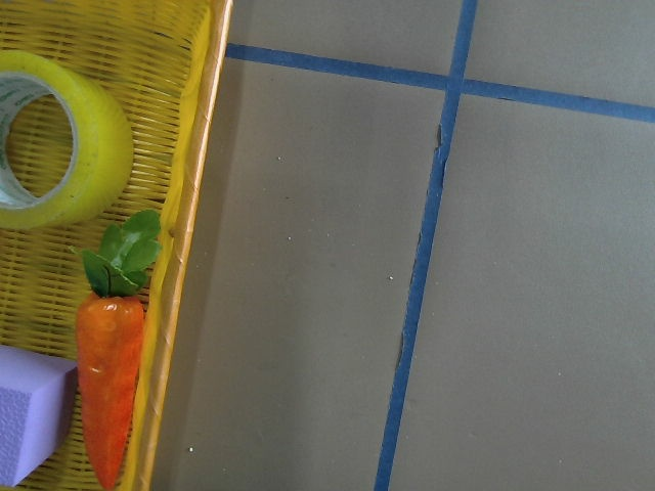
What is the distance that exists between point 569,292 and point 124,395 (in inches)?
12.36

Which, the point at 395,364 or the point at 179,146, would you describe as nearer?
the point at 179,146

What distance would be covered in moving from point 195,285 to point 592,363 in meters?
0.288

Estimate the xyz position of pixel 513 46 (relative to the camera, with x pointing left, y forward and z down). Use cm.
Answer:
(-12.7, 32.5, -13.6)

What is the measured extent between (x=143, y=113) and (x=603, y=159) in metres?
0.321

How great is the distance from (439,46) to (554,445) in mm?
294

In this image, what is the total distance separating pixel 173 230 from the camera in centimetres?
27.9

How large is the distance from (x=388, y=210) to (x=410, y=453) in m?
0.177

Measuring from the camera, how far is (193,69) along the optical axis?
308 millimetres

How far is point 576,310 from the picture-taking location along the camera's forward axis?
33.3 centimetres

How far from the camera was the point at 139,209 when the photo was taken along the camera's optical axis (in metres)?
0.336

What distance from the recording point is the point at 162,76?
0.330 metres

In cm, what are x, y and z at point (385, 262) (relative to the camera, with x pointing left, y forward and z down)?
(-4.0, 33.7, 1.3)

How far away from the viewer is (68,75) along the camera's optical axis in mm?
283

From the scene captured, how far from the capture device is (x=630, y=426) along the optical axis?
33.5 cm

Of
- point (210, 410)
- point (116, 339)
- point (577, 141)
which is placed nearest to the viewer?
point (116, 339)

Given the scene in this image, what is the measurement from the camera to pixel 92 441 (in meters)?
0.321

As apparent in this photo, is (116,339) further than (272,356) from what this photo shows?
No

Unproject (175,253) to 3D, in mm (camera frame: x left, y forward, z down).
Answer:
(90, 278, 5)

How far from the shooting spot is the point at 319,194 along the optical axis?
0.336 metres

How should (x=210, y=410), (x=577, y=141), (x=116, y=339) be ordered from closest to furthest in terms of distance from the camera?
(x=116, y=339) → (x=577, y=141) → (x=210, y=410)

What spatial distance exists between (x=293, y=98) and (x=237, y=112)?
0.132ft

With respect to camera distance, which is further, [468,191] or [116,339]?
[468,191]
